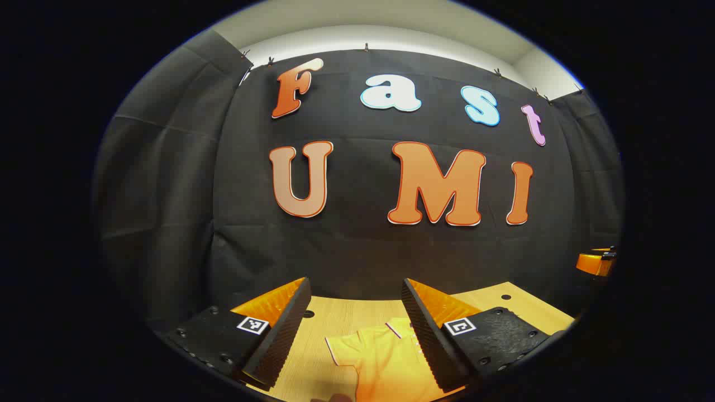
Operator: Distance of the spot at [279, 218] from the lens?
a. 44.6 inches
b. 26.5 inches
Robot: b.
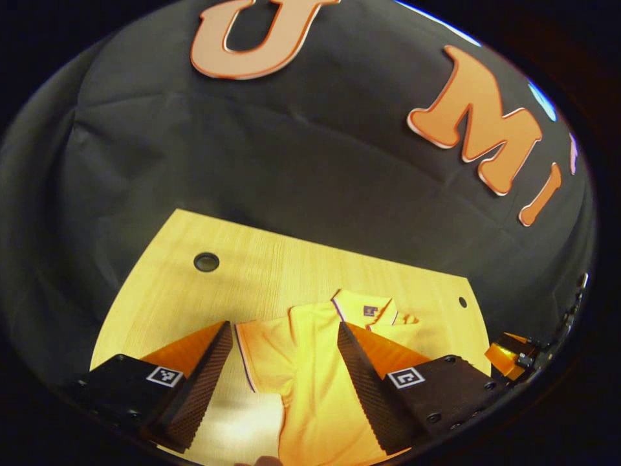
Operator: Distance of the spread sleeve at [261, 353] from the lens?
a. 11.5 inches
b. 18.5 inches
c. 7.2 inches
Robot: a.
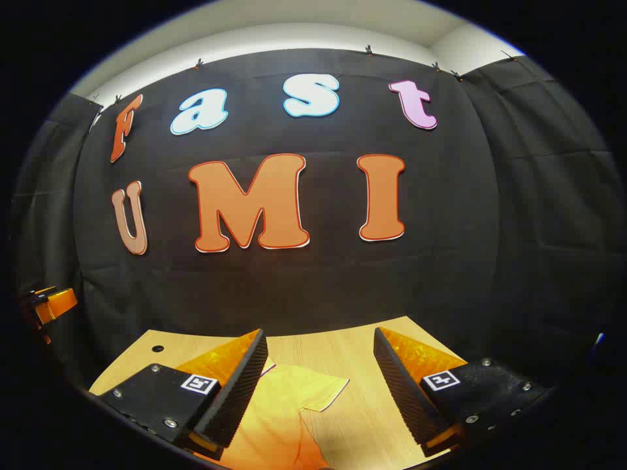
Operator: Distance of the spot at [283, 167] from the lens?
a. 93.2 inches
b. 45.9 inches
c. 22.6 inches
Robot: c.
